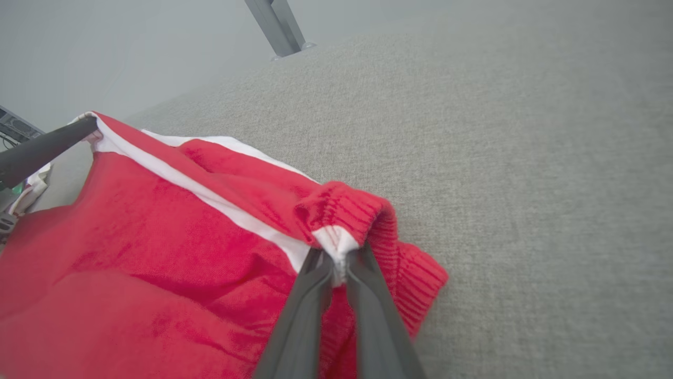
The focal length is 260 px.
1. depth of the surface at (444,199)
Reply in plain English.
11.1 centimeters.
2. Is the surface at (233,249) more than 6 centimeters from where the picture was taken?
Yep
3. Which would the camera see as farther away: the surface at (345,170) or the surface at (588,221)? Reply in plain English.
The surface at (345,170), by depth.
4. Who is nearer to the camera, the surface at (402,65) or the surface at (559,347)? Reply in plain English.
It looks like the surface at (559,347) is nearer.
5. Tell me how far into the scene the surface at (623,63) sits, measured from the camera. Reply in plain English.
11.9 centimeters or so.
